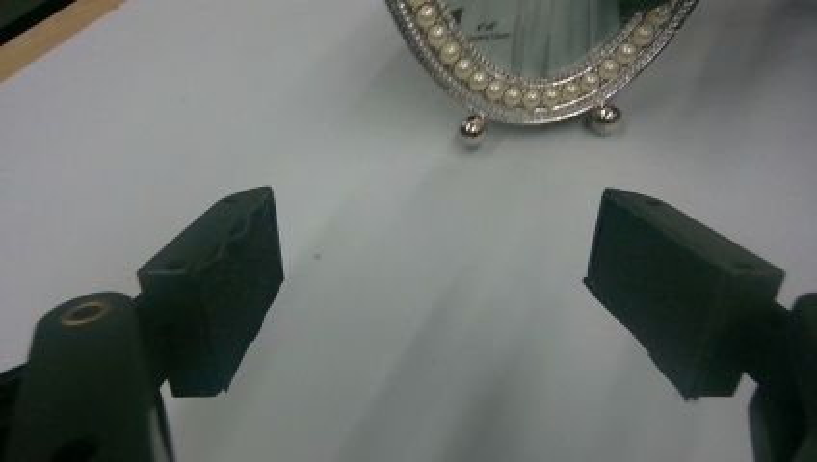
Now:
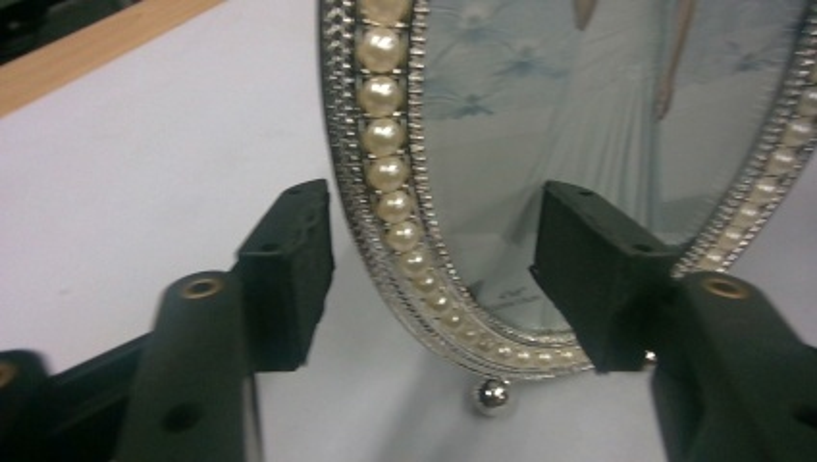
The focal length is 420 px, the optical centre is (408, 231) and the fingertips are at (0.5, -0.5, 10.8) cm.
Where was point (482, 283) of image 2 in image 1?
[462, 11]
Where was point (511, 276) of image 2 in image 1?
[485, 7]
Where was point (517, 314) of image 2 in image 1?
[492, 52]
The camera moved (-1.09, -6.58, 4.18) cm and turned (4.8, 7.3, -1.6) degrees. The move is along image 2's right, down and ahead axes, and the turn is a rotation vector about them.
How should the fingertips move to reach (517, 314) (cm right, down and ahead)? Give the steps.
Same point in image 1: (492, 52)
Lens distortion: small
Corrected for the turn = (492, 52) rotated by (-4.8, -7.3, 1.6) degrees = (440, 96)
Parallax in y = 96 - 314 = -218 px
Pixels from centre = 96 - 231 = -135 px
Depth = (focal length * move down - pixels from centre * move ahead) / parallax = (420 * (-6.58) - (-135) * 4.18) / (-218) = (-2763.6 - (-564.3)) / (-218) = -2199.3 / (-218) = 10.1 cm
Right of the camera = (x - centre x) * depth / focal length = (517 - 408) * 10.1 / 420 = 2.6 cm
Down from the camera = (y - centre y) * depth / focal length = (314 - 231) * 10.1 / 420 = 2.0 cm
Offset = (right, down, depth) - fingertips = (2.6, 2.0, 10.1) - (0.5, -0.5, 10.8) = (2.1, 2.5, -0.7) cm
Between the fingers? no
